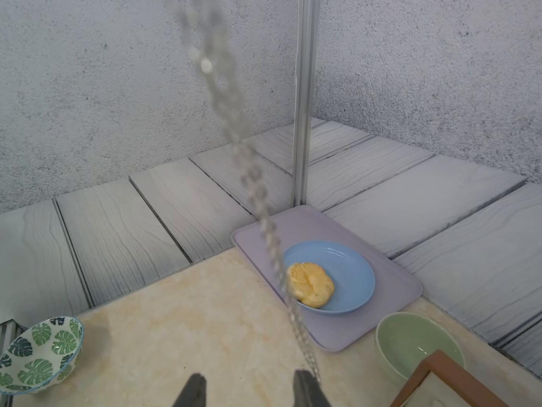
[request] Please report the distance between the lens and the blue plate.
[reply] around 56.5cm
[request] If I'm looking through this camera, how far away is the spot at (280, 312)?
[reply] around 48.4cm
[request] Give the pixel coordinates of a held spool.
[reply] no held spool in view
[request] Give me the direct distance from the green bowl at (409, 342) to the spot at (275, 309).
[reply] around 22.3cm
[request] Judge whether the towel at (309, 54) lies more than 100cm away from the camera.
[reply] not in this picture
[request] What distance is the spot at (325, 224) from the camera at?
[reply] around 70.1cm
